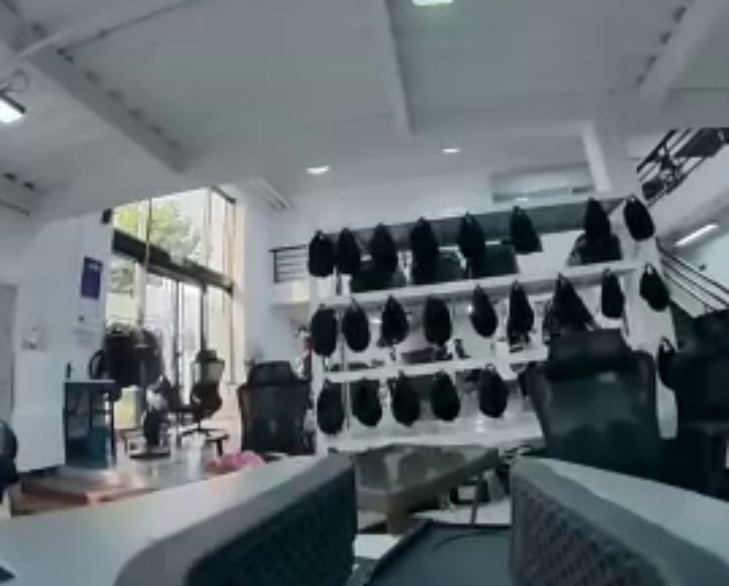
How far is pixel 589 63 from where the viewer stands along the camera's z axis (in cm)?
233.6

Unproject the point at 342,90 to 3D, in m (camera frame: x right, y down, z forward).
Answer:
(-0.177, -1.409, 2.698)

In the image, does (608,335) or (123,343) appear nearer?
(608,335)

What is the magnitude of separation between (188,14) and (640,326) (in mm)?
3000

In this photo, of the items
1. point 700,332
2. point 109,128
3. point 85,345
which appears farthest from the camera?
point 85,345

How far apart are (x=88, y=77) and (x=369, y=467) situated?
2.85 meters

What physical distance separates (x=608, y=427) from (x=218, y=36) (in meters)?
2.77

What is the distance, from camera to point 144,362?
16.209 ft

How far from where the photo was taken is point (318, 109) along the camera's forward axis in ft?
9.57

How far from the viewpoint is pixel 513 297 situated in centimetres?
203.6

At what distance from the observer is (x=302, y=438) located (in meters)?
2.65

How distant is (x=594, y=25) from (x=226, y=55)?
2.30m

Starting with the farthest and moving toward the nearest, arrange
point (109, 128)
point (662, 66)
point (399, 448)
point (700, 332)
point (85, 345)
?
point (85, 345)
point (109, 128)
point (662, 66)
point (399, 448)
point (700, 332)

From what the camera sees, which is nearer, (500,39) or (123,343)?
(500,39)

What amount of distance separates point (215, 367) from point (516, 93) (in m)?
4.67

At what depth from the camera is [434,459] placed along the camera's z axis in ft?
5.13

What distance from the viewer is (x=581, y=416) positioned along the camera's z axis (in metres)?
1.40

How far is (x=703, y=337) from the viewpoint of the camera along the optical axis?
1.26 m

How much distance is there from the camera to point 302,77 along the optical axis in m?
2.53

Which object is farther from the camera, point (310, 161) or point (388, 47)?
point (310, 161)

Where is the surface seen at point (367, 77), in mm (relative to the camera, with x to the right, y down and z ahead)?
(-9, -1450, 2566)

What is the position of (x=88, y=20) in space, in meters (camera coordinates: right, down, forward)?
(-1.580, -1.452, 1.821)

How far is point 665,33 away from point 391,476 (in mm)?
3031
